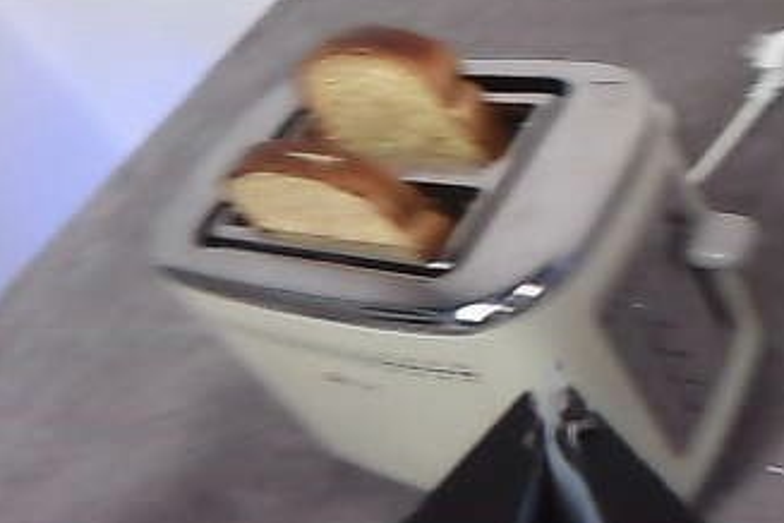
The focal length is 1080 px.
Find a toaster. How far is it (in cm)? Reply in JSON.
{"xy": [588, 267], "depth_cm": 41.7}
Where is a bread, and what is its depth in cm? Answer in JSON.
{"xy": [392, 94], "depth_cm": 49.8}
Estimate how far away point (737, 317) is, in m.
0.519
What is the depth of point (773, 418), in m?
0.535
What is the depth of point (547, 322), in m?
0.410
